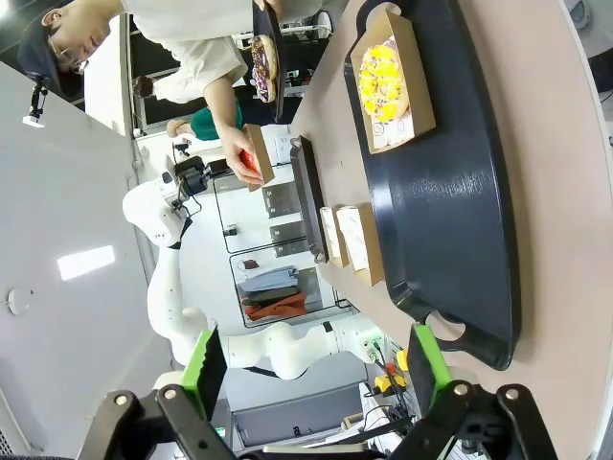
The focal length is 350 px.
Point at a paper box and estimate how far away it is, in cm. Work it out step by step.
Pixel: (356, 219)
Edge pixels: (352, 206), (373, 285)
Size in pixels = sqrt((373 - 352)^2 + (285 - 206)^2) = 82 px
Real size: about 14.9 cm
Depth = focal length * real size / size in pixels = 350 * 14.9 / 82 = 63.6 cm
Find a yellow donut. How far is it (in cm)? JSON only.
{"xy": [381, 88], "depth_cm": 36.0}
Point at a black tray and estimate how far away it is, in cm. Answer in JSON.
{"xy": [442, 200], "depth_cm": 36.4}
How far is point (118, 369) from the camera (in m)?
2.681
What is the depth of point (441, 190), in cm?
36.2
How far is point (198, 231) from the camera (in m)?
4.294
